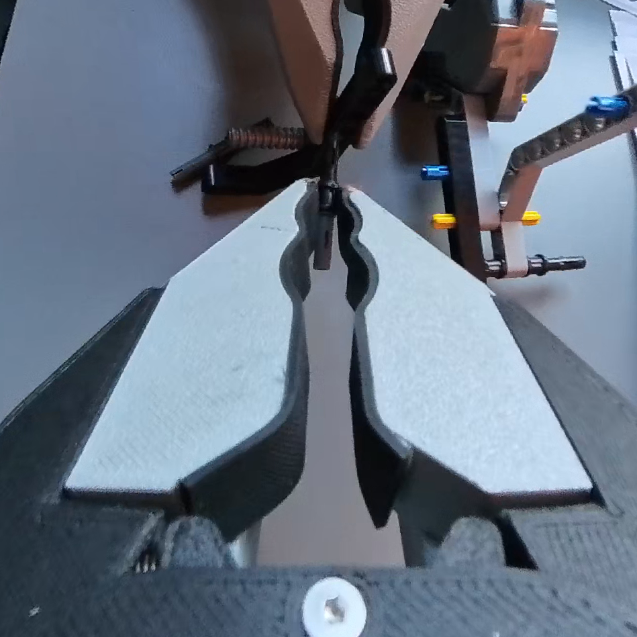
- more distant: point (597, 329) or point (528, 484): point (597, 329)
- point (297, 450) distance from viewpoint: 8.3 cm
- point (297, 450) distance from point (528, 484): 3.2 cm
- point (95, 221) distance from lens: 17.8 cm
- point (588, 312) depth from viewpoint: 19.1 cm
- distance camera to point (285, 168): 17.4 cm
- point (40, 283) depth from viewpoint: 17.2 cm
